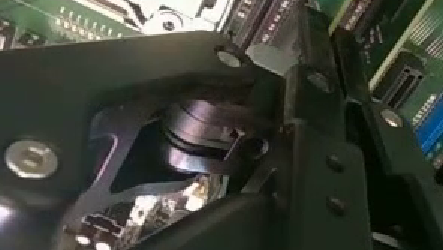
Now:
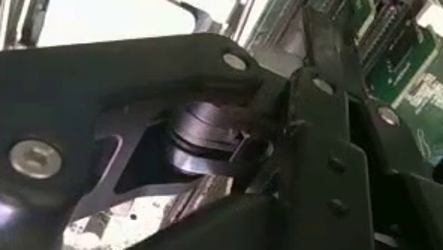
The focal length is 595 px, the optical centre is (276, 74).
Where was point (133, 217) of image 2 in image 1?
hidden
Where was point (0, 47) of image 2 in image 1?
out of view
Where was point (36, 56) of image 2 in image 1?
on the gripper
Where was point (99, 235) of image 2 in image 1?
hidden
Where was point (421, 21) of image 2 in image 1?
out of view
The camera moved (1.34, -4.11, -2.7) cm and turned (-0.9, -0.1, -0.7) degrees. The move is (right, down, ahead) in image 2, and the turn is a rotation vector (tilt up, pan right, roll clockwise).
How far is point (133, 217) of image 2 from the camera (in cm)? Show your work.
Match in image 1: hidden, so can't triangulate
Depth by eye: about 23.7 cm
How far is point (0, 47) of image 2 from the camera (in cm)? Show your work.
Match in image 1: out of view, so can't triangulate
Depth by eye: about 19.9 cm
